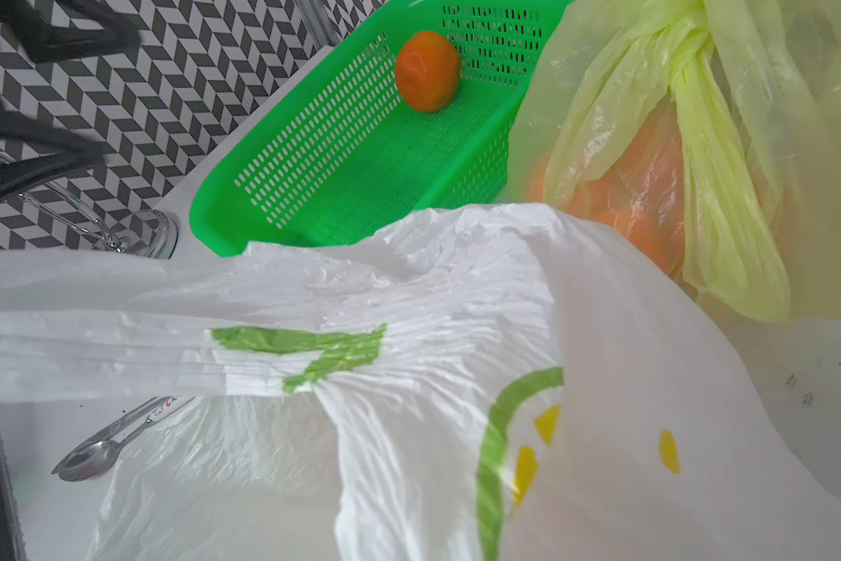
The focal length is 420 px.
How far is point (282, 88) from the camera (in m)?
0.731
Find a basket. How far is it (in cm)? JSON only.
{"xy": [345, 160], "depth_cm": 53.8}
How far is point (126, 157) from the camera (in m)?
0.642
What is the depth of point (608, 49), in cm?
23.4
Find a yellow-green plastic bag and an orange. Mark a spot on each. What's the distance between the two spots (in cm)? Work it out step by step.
Yellow-green plastic bag: at (790, 48), depth ≈ 18.8 cm
Orange: at (429, 59), depth ≈ 49.2 cm
Offset in the image plane ≈ 23.1 cm
Depth offset = 49.2 - 18.8 = 30.4 cm
Straight-line distance = √(offset in the image plane² + depth offset²) = √(23.1² + 30.4²) = 38.2 cm
